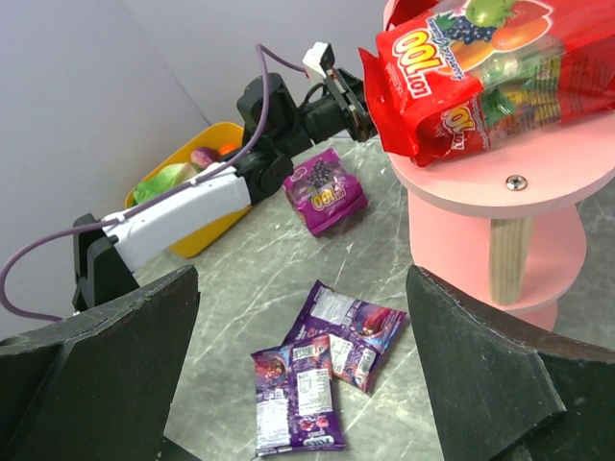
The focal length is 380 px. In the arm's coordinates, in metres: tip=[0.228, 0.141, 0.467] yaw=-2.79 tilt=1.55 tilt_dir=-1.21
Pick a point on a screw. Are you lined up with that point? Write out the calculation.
Screw: pixel (515, 182)
Spot straight below the gripper: (432, 451)
Gap right in the image: about 0.114 m
Gap up in the image: about 0.108 m
Image right, in the arm's axes = (cos(yaw), sin(yaw)) = (cos(-2.79), sin(-2.79)) = (-0.939, -0.344)
Image up, in the arm's axes = (-sin(yaw), cos(yaw)) = (0.344, -0.939)
Move = gap right * image right + gap up * image up = 0.114 * (-0.939, -0.344) + 0.108 * (0.344, -0.939) = (-0.070, -0.141) m
Target = tip + move = (0.228, 0.141) + (-0.070, -0.141) = (0.158, 0.000) m
Length of the move = sqrt((-0.070)^2 + (-0.141)^2) = 0.157 m
Lined up (within 0.02 m)? 0.157 >= 0.02, so no
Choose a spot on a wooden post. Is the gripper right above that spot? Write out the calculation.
Wooden post: pixel (511, 234)
Spot straight below the gripper: (432, 451)
Gap right in the image: about 0.110 m
Gap up in the image: about 0.096 m
Image right, in the arm's axes = (cos(yaw), sin(yaw)) = (cos(-2.79), sin(-2.79)) = (-0.939, -0.344)
Image up, in the arm's axes = (-sin(yaw), cos(yaw)) = (0.344, -0.939)
Move = gap right * image right + gap up * image up = 0.110 * (-0.939, -0.344) + 0.096 * (0.344, -0.939) = (-0.070, -0.128) m
Target = tip + move = (0.228, 0.141) + (-0.070, -0.128) = (0.158, 0.013) m
Length of the move = sqrt((-0.070)^2 + (-0.128)^2) = 0.146 m
Lined up (within 0.02 m)? 0.146 >= 0.02, so no
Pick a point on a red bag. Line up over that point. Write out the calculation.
Red bag: pixel (475, 74)
Spot straight below the gripper: (432, 451)
Gap right in the image: about 0.104 m
Gap up in the image: about 0.168 m
Image right, in the arm's axes = (cos(yaw), sin(yaw)) = (cos(-2.79), sin(-2.79)) = (-0.939, -0.344)
Image up, in the arm's axes = (-sin(yaw), cos(yaw)) = (0.344, -0.939)
Move = gap right * image right + gap up * image up = 0.104 * (-0.939, -0.344) + 0.168 * (0.344, -0.939) = (-0.040, -0.194) m
Target = tip + move = (0.228, 0.141) + (-0.040, -0.194) = (0.188, -0.053) m
Length of the move = sqrt((-0.040)^2 + (-0.194)^2) = 0.198 m
Already lined up (within 0.02 m)? 0.198 >= 0.02, so no
